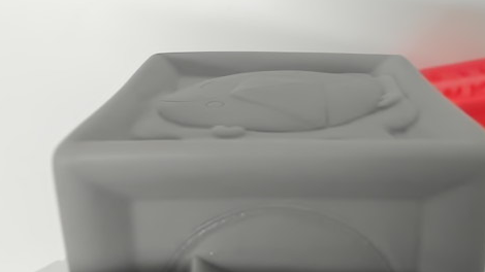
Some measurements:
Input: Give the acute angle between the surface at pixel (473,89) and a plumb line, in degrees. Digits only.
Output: 6
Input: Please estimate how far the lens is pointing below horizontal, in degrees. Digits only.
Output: 69
